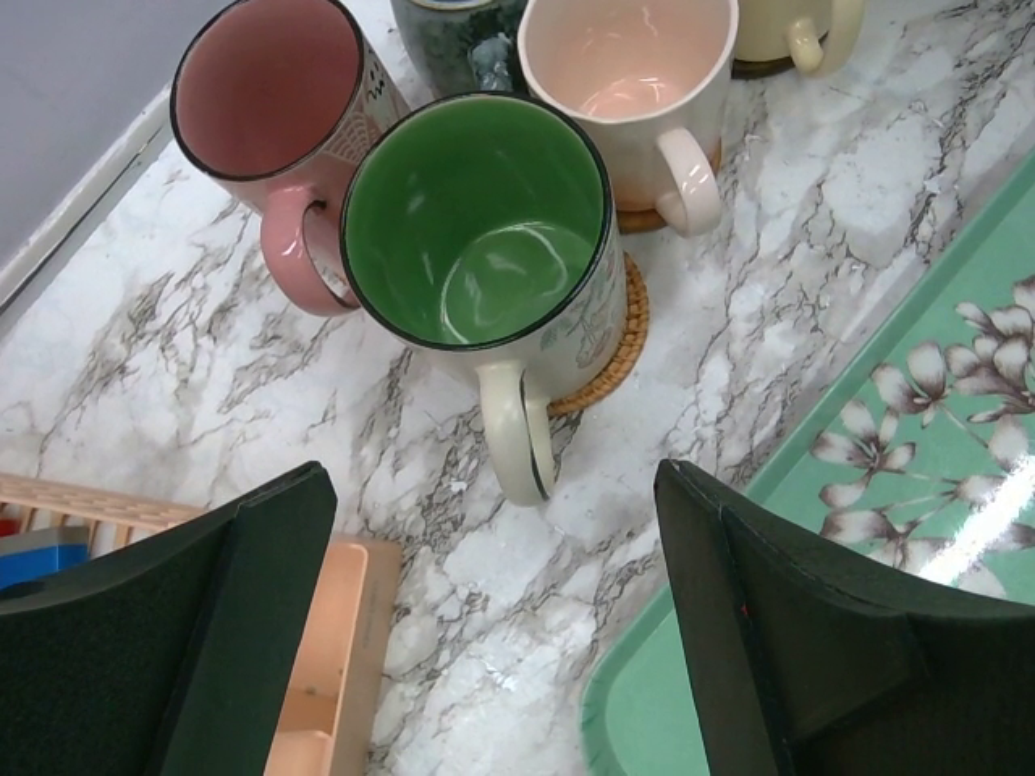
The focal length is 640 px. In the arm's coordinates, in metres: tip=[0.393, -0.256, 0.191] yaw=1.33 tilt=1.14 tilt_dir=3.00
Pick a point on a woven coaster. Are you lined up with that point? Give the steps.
Woven coaster: at (637, 319)
Where the gripper would land if lowered straight down: (581, 519)
Error right in the image: about 0.032 m
Error up in the image: about 0.099 m
Image right, in the arm's axes = (cos(yaw), sin(yaw)) = (cos(1.33), sin(1.33)) = (0.238, 0.971)
Image up, in the arm's axes = (-sin(yaw), cos(yaw)) = (-0.971, 0.238)
Move = error right * image right + error up * image up = 0.032 * (0.238, 0.971) + 0.099 * (-0.971, 0.238) = (-0.089, 0.055) m
Goal = tip + move = (0.393, -0.256) + (-0.089, 0.055) = (0.304, -0.201) m
Distance to move = sqrt((-0.089)^2 + 0.055^2) = 0.105 m
Lined up (within 0.02 m)? 0.105 >= 0.02, so no
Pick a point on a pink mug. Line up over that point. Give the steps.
Pink mug: at (282, 101)
Where the gripper would land if lowered straight down: (581, 519)
Error right in the image: about -0.114 m
Error up in the image: about 0.177 m
Image right, in the arm's axes = (cos(yaw), sin(yaw)) = (cos(1.33), sin(1.33)) = (0.238, 0.971)
Image up, in the arm's axes = (-sin(yaw), cos(yaw)) = (-0.971, 0.238)
Move = error right * image right + error up * image up = -0.114 * (0.238, 0.971) + 0.177 * (-0.971, 0.238) = (-0.199, -0.069) m
Goal = tip + move = (0.393, -0.256) + (-0.199, -0.069) = (0.194, -0.325) m
Distance to move = sqrt((-0.199)^2 + (-0.069)^2) = 0.211 m
Already lined up (within 0.02 m)? 0.211 >= 0.02, so no
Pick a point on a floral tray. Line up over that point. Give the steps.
Floral tray: at (908, 468)
Where the gripper would land if lowered straight down: (581, 519)
Error right in the image: about 0.149 m
Error up in the image: about 0.019 m
Image right, in the arm's axes = (cos(yaw), sin(yaw)) = (cos(1.33), sin(1.33)) = (0.238, 0.971)
Image up, in the arm's axes = (-sin(yaw), cos(yaw)) = (-0.971, 0.238)
Move = error right * image right + error up * image up = 0.149 * (0.238, 0.971) + 0.019 * (-0.971, 0.238) = (0.017, 0.149) m
Goal = tip + move = (0.393, -0.256) + (0.017, 0.149) = (0.410, -0.107) m
Distance to move = sqrt(0.017^2 + 0.149^2) = 0.150 m
Already lined up (within 0.02 m)? 0.150 >= 0.02, so no
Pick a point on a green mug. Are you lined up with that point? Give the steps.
Green mug: at (482, 251)
Where the gripper would land if lowered straight down: (581, 519)
Error right in the image: about -0.044 m
Error up in the image: about 0.134 m
Image right, in the arm's axes = (cos(yaw), sin(yaw)) = (cos(1.33), sin(1.33)) = (0.238, 0.971)
Image up, in the arm's axes = (-sin(yaw), cos(yaw)) = (-0.971, 0.238)
Move = error right * image right + error up * image up = -0.044 * (0.238, 0.971) + 0.134 * (-0.971, 0.238) = (-0.141, -0.011) m
Goal = tip + move = (0.393, -0.256) + (-0.141, -0.011) = (0.252, -0.267) m
Distance to move = sqrt((-0.141)^2 + (-0.011)^2) = 0.141 m
Lined up (within 0.02 m)? 0.141 >= 0.02, so no
